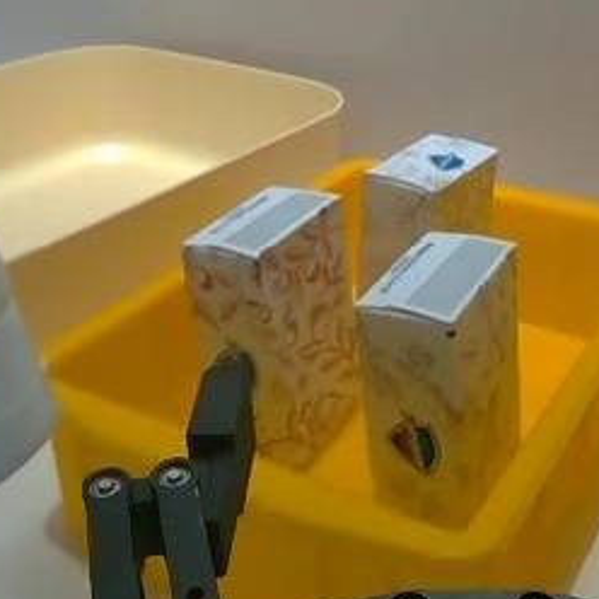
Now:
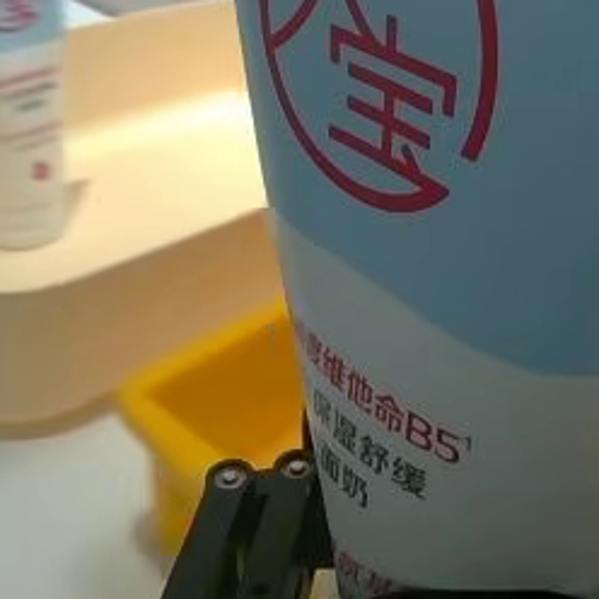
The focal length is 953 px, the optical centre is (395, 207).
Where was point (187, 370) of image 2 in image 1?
[80, 348]
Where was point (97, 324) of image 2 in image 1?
out of view
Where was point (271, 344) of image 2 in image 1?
[161, 321]
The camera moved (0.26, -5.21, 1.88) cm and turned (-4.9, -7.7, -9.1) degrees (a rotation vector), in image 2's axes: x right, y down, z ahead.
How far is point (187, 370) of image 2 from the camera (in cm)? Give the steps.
Same point in image 1: (80, 348)
Lens distortion: small
Corrected for the turn = (80, 348) rotated by (4.9, 7.7, 9.1) degrees = (207, 223)
Disparity in y = 223 - 370 = -147 px
Pixels from centre = 223 - 207 = 16 px
Depth = (focal length * move down - pixels from centre * move ahead) / disparity = (953 * (-5.21) - 16 * 1.88) / (-147) = (-4965.13 - 30.08) / (-147) = -4995.21 / (-147) = 34.0 cm
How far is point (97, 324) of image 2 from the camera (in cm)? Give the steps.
Same point in image 1: out of view, so can't triangulate
Depth ≈ 38.6 cm
